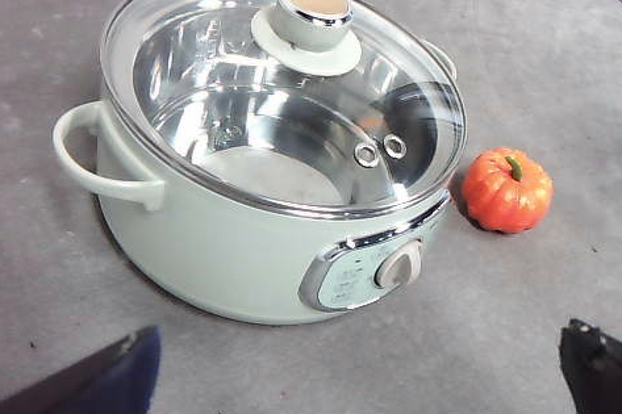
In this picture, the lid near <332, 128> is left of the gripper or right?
left
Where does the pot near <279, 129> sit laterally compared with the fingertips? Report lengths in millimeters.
left by 73
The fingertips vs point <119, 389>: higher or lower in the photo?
Higher
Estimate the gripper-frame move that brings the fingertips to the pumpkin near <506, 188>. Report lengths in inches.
right by 5.0, down by 3.4, forward by 15.3
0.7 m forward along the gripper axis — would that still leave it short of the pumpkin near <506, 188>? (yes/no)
No
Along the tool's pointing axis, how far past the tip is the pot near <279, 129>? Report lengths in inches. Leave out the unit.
15.8
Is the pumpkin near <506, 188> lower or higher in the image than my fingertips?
Higher
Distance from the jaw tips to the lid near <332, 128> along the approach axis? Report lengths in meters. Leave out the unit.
0.395
